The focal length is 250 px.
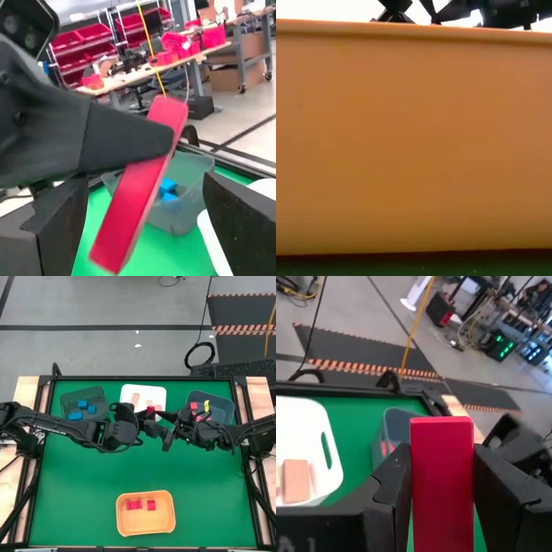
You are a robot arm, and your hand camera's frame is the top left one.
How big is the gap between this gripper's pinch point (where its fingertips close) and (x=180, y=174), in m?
0.426

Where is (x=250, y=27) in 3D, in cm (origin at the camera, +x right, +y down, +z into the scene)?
(155.4, -154.2, 355.3)

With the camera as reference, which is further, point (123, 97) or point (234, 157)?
point (123, 97)

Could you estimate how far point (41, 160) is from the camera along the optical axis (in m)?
0.097

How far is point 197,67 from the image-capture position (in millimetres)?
3253

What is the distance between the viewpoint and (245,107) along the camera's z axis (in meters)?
3.105

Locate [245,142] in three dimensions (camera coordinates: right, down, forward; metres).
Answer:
(0.991, 0.040, 2.364)

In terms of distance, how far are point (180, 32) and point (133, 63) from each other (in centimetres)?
90.3

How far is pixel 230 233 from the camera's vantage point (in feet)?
0.282

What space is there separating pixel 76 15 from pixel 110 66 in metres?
1.915

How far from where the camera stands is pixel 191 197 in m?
0.406

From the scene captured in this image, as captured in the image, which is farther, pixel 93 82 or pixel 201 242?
pixel 93 82

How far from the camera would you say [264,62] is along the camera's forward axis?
373.6 cm

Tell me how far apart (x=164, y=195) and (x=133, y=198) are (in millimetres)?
413

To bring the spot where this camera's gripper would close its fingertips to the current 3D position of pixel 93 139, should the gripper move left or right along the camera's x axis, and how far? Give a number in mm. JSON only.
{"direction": "left", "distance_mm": 21}

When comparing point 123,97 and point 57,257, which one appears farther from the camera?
point 123,97

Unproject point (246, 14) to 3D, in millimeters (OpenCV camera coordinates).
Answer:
(1367, -1570, 3232)

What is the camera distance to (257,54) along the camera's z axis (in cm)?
361.9

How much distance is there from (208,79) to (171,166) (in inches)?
147.39

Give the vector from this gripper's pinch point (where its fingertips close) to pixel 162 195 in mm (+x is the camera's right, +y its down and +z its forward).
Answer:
(46, 99, 408)

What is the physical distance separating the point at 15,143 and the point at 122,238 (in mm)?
59

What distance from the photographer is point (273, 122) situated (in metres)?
2.568

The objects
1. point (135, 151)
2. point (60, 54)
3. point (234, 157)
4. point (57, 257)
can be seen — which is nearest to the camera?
point (57, 257)

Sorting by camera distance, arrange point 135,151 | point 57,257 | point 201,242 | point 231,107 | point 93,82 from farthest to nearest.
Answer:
point 231,107 > point 93,82 > point 201,242 > point 135,151 > point 57,257

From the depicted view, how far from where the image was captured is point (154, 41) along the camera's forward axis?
9.467 feet

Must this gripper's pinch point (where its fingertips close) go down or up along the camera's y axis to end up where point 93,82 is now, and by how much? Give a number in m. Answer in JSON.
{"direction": "up", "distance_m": 0.639}

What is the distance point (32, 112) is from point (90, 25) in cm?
448.1
